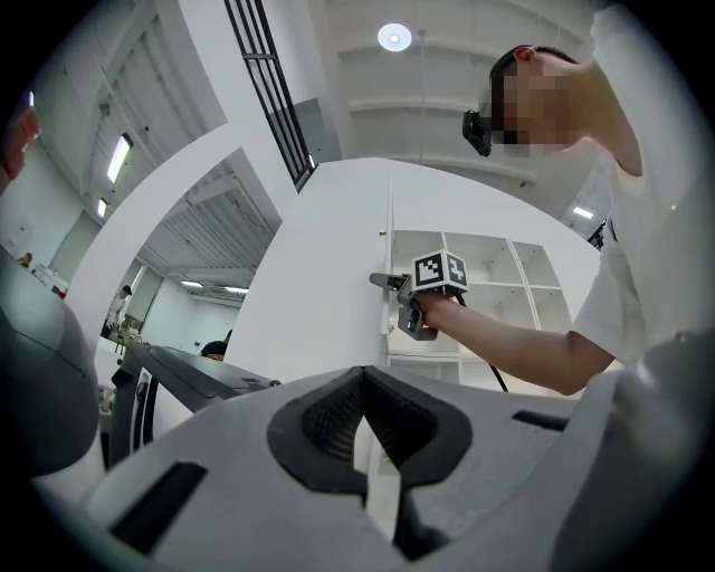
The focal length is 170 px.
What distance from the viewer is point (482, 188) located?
1441 millimetres

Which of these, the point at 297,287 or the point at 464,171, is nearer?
the point at 297,287

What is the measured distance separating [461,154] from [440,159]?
62.5 cm

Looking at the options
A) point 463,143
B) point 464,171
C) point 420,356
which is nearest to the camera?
point 420,356

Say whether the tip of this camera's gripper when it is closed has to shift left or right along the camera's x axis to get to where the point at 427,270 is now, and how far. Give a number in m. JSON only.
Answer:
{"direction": "right", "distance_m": 0.110}

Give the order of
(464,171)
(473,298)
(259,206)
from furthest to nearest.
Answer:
(464,171), (259,206), (473,298)

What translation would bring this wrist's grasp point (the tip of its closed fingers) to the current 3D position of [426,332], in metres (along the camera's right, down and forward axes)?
(0.122, 0.040, 0.197)

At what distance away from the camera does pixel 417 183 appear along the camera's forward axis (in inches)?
61.50

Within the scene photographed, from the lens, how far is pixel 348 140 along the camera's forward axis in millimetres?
3300

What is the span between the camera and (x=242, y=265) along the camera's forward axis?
293.8 cm

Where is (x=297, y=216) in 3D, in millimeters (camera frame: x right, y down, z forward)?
(-598, -666, 1534)

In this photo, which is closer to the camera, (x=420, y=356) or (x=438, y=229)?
(x=420, y=356)

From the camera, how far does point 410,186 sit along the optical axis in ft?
5.07

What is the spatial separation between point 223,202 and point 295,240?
129.1cm

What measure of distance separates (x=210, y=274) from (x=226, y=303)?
1081mm

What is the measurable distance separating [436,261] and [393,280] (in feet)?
0.34

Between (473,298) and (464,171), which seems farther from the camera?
(464,171)

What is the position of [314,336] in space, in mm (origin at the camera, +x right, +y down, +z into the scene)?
(-248, 295, 903)

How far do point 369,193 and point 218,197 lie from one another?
1.77 m

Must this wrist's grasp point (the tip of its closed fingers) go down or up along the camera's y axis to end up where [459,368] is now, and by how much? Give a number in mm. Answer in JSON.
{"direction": "down", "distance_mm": 254}

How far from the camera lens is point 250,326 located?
996mm

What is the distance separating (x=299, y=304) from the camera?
3.353 ft

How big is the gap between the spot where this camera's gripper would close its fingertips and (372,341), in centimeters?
77.7

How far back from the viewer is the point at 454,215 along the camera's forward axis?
4.106 ft

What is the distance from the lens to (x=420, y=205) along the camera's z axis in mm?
1361

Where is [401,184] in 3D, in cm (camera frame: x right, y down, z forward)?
(44.2, -102.8, 157.2)

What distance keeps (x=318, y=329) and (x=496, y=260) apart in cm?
115.9
